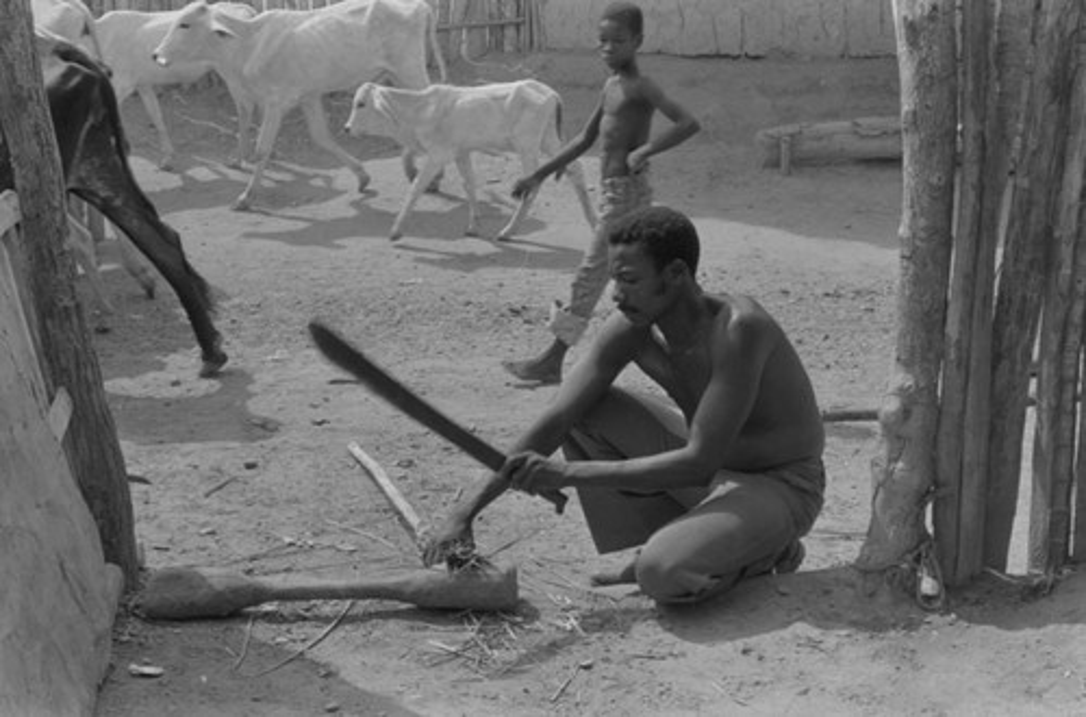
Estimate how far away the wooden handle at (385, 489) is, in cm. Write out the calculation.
Edge pixels: (350, 442), (421, 544)
Real size ≈ 44.4 cm
Size in pixels = √((421 - 350)² + (544 - 442)²) = 124 px
Focal length ≈ 1840 px
Depth = focal length × real size / size in pixels = 1840 × 44.4 / 124 = 658.8 cm
